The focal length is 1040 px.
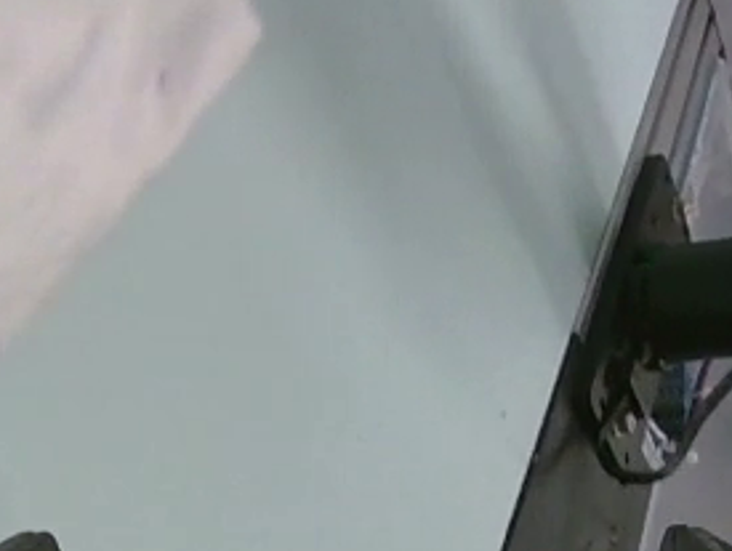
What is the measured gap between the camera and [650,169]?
2.011ft

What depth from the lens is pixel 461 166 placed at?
0.427 metres

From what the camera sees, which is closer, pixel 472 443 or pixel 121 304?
pixel 121 304

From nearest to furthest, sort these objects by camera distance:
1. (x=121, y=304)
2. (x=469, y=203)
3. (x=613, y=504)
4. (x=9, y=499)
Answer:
1. (x=9, y=499)
2. (x=121, y=304)
3. (x=469, y=203)
4. (x=613, y=504)

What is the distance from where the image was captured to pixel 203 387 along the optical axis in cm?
28.2

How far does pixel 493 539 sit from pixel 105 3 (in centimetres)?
25.7

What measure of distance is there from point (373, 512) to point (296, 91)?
0.454ft

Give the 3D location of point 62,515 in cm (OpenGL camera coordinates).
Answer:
(-7.0, -5.5, -23.5)

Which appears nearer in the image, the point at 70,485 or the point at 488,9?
the point at 70,485

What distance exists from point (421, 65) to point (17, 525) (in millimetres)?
250

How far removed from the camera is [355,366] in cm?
34.5

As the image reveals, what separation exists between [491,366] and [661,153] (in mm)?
273

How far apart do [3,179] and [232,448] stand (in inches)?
4.01

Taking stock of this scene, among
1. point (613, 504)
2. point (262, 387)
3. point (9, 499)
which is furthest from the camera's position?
point (613, 504)

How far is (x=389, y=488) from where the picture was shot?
0.353 meters

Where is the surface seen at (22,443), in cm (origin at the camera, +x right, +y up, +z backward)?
(-7.6, -3.7, -22.8)

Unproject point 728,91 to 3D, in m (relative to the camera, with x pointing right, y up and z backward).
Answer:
(0.266, 0.132, -0.788)

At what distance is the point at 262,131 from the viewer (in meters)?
0.319

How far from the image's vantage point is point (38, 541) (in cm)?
13.7

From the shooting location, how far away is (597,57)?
0.576 metres

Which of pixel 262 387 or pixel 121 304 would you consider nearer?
pixel 121 304

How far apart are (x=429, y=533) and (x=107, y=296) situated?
170mm

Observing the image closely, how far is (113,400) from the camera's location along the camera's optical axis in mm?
253
